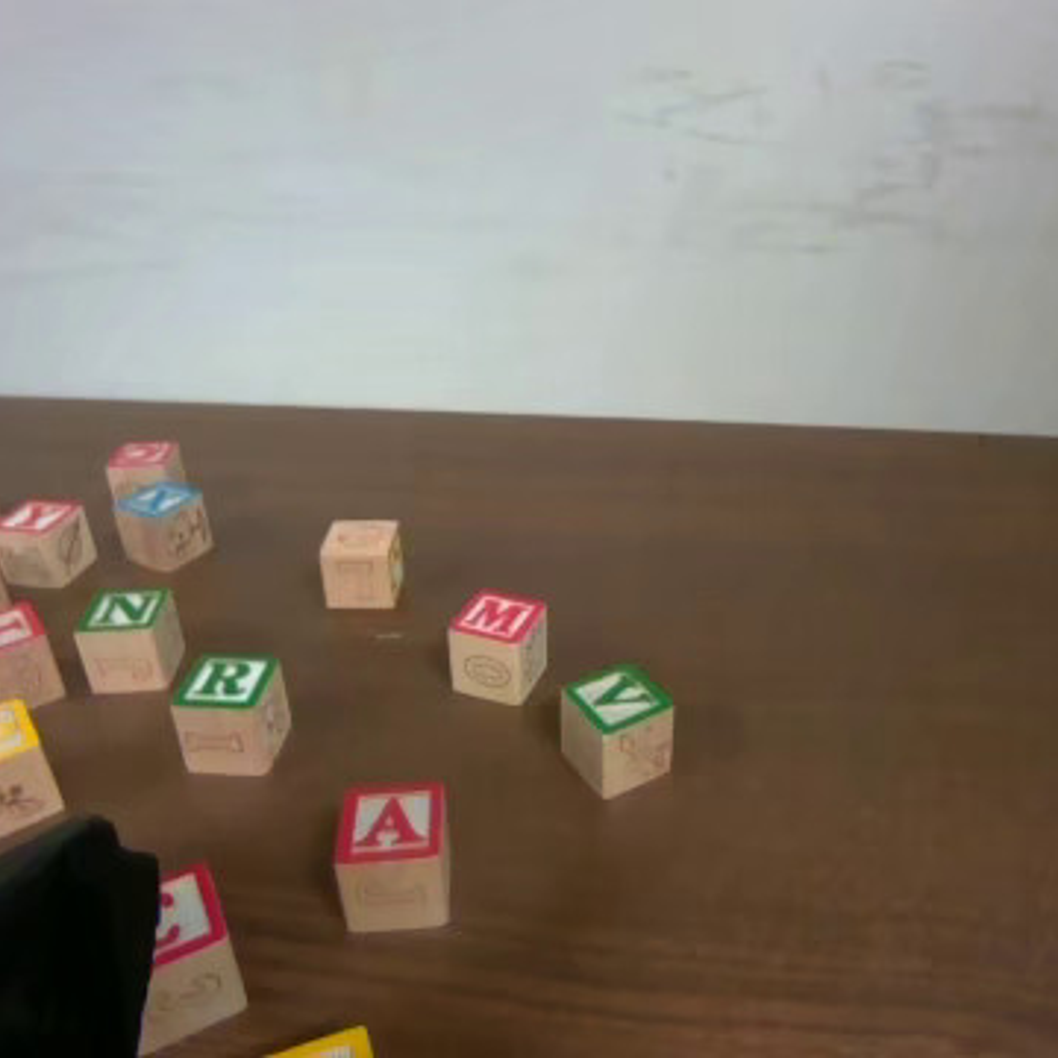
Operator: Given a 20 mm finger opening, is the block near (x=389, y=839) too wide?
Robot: Yep.
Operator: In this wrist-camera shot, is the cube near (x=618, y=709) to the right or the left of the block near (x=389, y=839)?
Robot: Right.
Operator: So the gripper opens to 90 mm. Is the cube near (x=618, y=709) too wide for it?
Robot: Nope.
